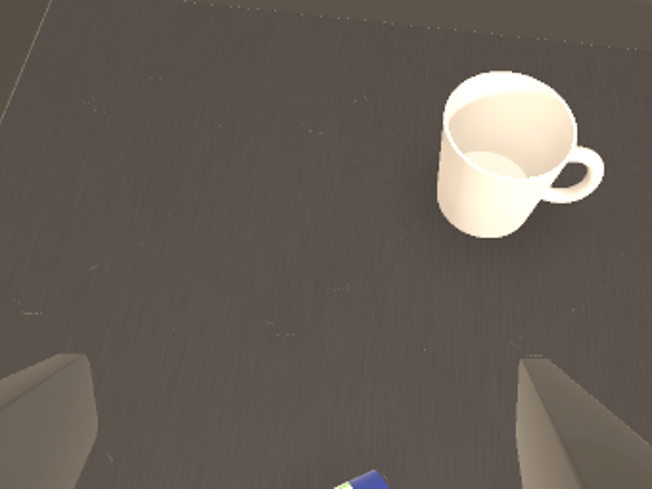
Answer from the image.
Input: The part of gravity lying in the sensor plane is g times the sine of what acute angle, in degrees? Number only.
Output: 27
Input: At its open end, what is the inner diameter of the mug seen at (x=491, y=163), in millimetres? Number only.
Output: 78
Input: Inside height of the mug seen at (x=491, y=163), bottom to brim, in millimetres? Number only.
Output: 78
